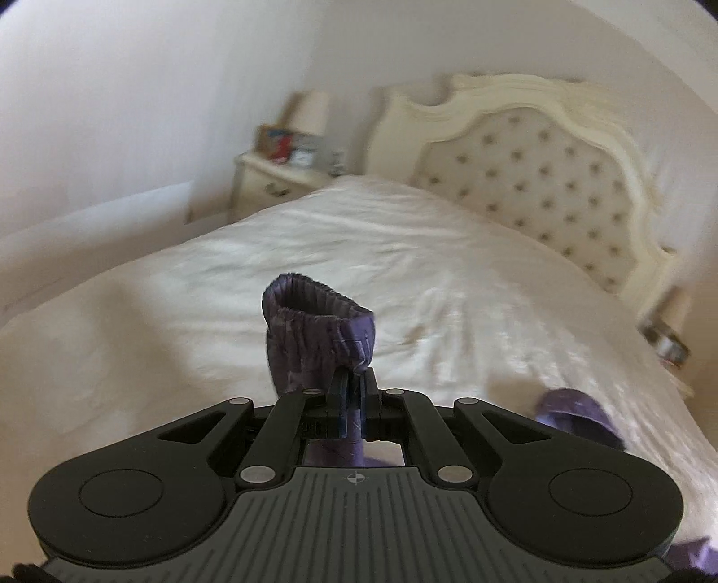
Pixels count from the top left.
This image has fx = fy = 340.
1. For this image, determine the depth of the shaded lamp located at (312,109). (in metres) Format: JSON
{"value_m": 1.501}
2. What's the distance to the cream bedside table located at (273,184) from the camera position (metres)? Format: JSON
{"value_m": 1.490}
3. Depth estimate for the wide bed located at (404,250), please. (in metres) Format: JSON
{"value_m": 0.885}
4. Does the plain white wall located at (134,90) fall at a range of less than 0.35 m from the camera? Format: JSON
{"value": false}
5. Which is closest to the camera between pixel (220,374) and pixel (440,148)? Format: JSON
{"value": "pixel (220,374)"}
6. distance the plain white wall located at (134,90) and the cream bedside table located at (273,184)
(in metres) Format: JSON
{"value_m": 0.812}
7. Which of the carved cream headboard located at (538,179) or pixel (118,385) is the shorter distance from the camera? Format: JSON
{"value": "pixel (118,385)"}
